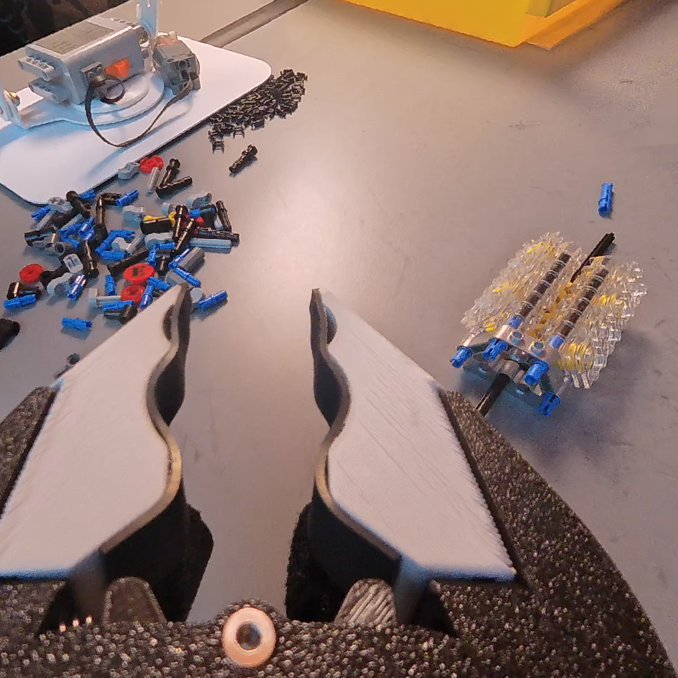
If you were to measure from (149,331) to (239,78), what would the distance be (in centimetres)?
33.4

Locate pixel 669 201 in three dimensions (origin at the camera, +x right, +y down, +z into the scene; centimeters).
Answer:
(17.2, -7.5, 29.1)

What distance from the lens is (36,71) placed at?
0.970ft

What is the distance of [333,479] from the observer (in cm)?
7.7

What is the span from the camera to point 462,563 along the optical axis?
68mm

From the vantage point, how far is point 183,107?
0.337 metres

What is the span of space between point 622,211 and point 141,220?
0.877 feet

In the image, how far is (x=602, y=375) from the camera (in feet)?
0.714

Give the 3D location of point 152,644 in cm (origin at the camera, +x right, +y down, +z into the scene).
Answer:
(-2.1, 3.4, 4.8)

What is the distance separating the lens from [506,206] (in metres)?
0.284

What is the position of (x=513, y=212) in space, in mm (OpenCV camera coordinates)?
(91, -70, 280)

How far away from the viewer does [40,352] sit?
0.202 meters

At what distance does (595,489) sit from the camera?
18.7 cm

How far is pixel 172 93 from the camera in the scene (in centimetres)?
34.5
